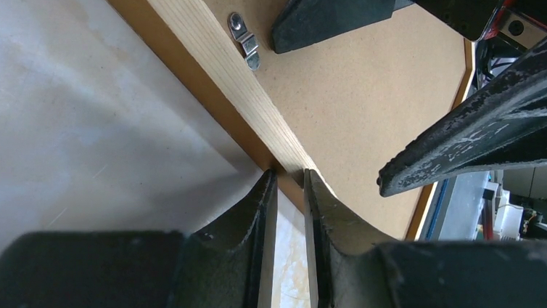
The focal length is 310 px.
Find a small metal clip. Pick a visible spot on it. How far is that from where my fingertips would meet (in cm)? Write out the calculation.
Where the fingertips would meet: at (290, 178), depth ≈ 14.9 cm
Small metal clip: at (243, 35), depth ≈ 12.3 cm
Ahead = object depth - fingertip depth = 12.3 - 14.9 = -2.6 cm
Right of the fingertips ≈ -1.8 cm
Down from the fingertips ≈ -5.9 cm
Distance = √(ahead² + right² + down²) = √((-2.6)² + (-1.8)² + (-5.9)²) = 6.7 cm
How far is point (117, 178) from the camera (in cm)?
10.2
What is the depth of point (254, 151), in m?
0.139
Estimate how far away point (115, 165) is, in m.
0.101
